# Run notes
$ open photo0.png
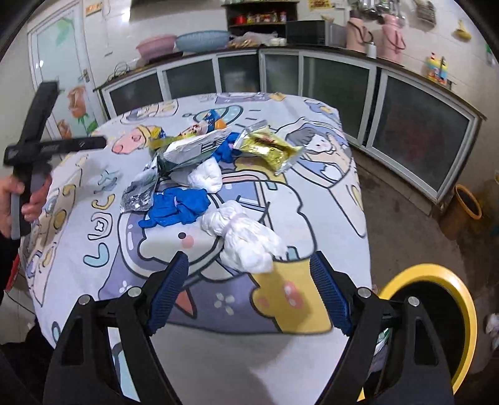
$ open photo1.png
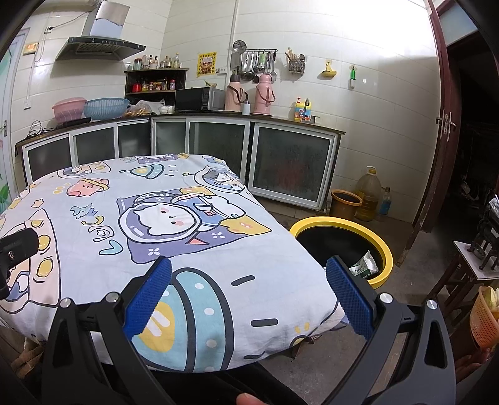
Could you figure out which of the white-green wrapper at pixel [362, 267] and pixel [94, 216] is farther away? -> the white-green wrapper at pixel [362, 267]
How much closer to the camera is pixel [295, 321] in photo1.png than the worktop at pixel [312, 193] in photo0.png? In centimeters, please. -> 5.9 cm
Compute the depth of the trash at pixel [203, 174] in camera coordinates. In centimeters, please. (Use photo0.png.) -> ~24.4 cm
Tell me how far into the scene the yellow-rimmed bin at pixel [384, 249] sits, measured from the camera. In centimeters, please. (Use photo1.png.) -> ~38.4 cm
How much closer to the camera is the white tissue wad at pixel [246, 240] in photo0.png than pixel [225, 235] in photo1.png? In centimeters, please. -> 15.5 cm
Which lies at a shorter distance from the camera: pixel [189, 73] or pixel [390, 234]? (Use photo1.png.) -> pixel [390, 234]
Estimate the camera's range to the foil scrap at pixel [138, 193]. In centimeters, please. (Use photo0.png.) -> ~22.7 cm
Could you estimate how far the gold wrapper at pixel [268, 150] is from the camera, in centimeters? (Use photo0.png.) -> ~26.5 cm
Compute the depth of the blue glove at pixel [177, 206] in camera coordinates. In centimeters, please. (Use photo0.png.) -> ~21.4 cm
